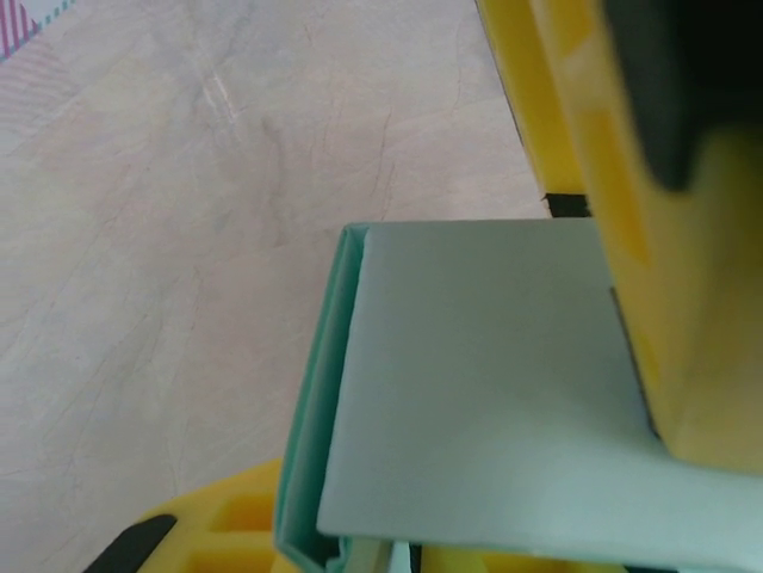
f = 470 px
Going by the hand-eye camera, the hand must shift toward the paper box near 477,382 up.
Taken left-right from the claw, the paper box near 477,382 is located 1.0 cm to the right.
